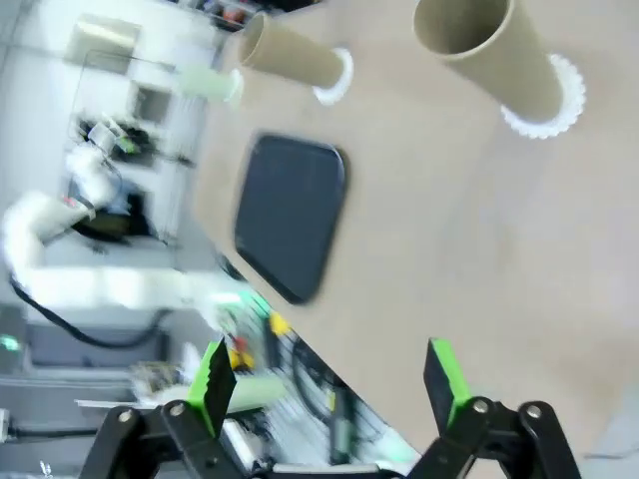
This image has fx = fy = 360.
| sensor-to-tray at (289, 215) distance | 0.639 m |
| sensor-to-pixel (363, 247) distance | 0.491 m |
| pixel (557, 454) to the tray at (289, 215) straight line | 0.596 m |
